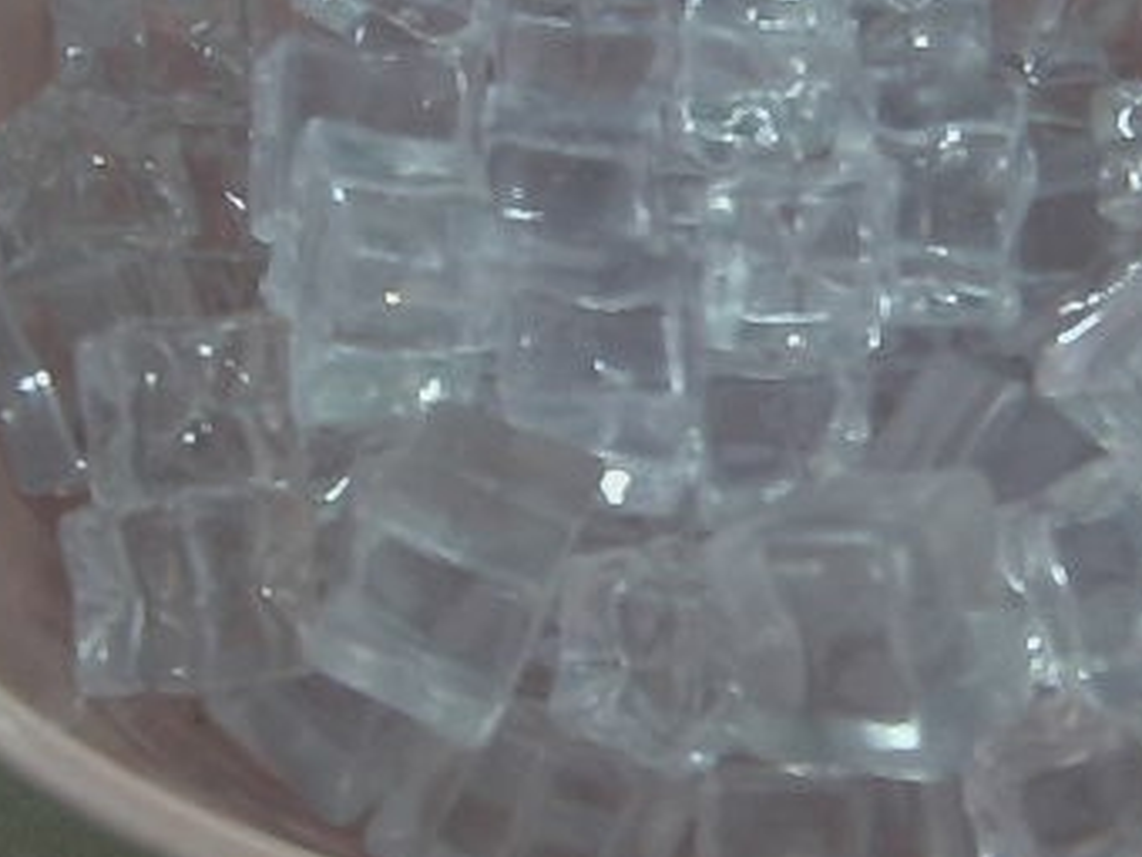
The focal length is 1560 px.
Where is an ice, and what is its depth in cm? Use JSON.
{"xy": [451, 569], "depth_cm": 15.1}
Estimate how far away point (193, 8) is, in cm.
20.0
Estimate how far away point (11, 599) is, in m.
0.148
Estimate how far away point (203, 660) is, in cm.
14.9
